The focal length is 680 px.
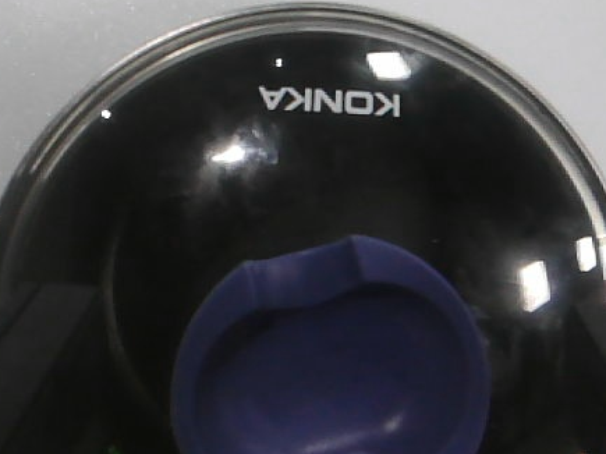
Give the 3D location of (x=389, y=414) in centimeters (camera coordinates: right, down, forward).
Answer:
(1.7, 3.7, 13.9)

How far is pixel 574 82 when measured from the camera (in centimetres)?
27.1

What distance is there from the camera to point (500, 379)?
0.617ft

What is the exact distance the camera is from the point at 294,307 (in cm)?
13.7

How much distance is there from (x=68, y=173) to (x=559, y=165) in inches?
5.15

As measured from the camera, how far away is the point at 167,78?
180mm

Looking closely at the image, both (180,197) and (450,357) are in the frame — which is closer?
(450,357)

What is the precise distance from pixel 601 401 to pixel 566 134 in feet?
0.36

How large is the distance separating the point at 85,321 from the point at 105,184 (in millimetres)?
87

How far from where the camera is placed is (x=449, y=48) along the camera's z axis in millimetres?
185

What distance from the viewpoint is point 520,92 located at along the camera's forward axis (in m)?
0.19

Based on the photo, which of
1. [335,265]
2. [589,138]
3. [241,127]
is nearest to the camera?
[335,265]

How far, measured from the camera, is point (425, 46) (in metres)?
0.18

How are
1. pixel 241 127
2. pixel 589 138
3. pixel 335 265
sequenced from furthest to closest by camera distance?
pixel 589 138 → pixel 241 127 → pixel 335 265

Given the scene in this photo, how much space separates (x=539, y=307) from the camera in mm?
186

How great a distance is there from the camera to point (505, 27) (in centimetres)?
26.9

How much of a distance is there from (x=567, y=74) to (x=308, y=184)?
14.8cm

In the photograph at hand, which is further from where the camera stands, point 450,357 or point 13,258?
point 13,258

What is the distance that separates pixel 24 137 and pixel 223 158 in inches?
4.84

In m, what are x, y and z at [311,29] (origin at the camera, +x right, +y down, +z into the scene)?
(0.002, -0.053, 0.180)

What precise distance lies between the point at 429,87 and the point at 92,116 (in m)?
0.09

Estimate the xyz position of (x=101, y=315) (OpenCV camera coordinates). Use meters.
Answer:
(-0.031, 0.013, 0.107)
